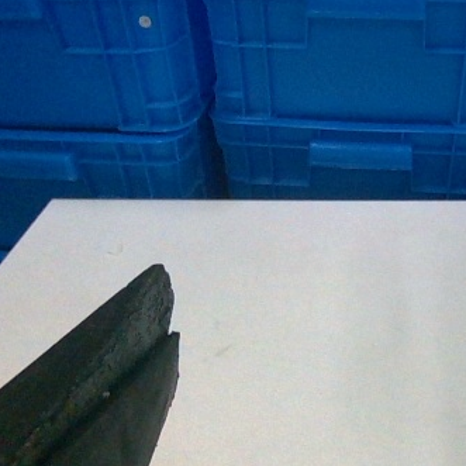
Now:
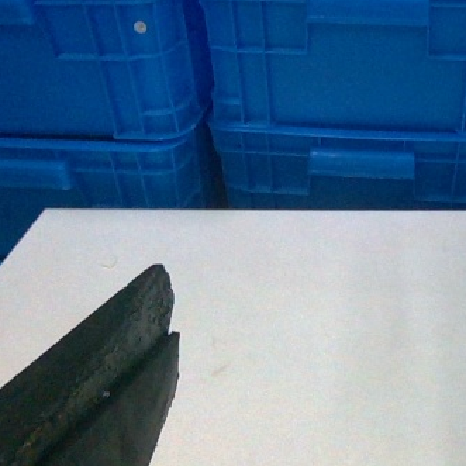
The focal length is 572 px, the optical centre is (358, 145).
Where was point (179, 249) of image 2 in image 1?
[182, 239]
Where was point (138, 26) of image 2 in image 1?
[143, 20]
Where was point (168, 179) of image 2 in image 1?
[171, 170]
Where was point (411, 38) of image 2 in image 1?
[408, 32]
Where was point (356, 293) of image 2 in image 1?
[355, 279]
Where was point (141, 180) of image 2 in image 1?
[145, 171]
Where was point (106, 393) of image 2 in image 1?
on the gripper
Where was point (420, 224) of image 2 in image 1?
[417, 213]
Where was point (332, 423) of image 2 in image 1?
[332, 400]
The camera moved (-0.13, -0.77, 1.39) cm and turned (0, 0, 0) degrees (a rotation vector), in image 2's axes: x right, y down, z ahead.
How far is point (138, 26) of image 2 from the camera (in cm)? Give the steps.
In image 1: (143, 20)
Lens distortion: small
Corrected for the turn = (143, 20) rotated by (0, 0, 0) degrees = (143, 20)
Shift in y = 20 - 26 = -6 px, too small to triangulate
Depth ≈ 46.5 cm
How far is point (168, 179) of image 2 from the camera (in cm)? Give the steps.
In image 1: (171, 170)
Lens distortion: small
Corrected for the turn = (171, 170) rotated by (0, 0, 0) degrees = (171, 170)
Shift in y = 170 - 179 = -9 px, too small to triangulate
Depth ≈ 53.6 cm
